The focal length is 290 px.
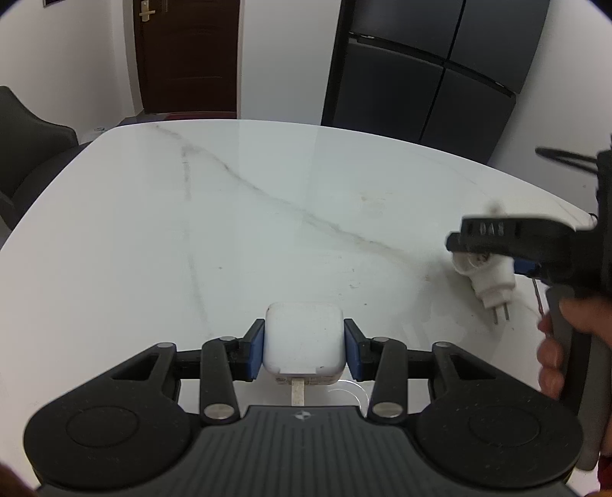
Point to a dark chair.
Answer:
[23,145]

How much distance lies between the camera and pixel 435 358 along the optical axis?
89 millimetres

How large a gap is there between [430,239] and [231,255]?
0.204 m

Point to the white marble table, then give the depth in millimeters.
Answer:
(230,214), 274 millimeters

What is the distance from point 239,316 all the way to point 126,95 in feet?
7.331

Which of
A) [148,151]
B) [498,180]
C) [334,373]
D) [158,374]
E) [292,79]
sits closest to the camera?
[158,374]

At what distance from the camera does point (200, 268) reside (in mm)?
231

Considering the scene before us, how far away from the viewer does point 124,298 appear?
0.204m

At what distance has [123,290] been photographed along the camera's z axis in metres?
0.208

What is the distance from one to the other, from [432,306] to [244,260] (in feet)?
0.556

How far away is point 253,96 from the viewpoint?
3.273 ft

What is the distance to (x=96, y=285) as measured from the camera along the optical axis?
0.677 feet

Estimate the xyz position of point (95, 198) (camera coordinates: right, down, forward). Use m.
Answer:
(-0.255, -0.078, 0.272)

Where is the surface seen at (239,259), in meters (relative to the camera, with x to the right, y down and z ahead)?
(-0.056, -0.003, 0.242)

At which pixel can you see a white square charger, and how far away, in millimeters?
[304,340], 128 millimeters

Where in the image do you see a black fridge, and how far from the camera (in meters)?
[421,77], 0.896 meters

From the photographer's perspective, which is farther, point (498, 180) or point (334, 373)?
point (498, 180)

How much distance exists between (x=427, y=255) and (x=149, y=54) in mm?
2269

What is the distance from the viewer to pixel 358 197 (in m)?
0.311

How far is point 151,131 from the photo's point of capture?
372mm

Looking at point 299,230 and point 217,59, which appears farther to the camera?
point 217,59
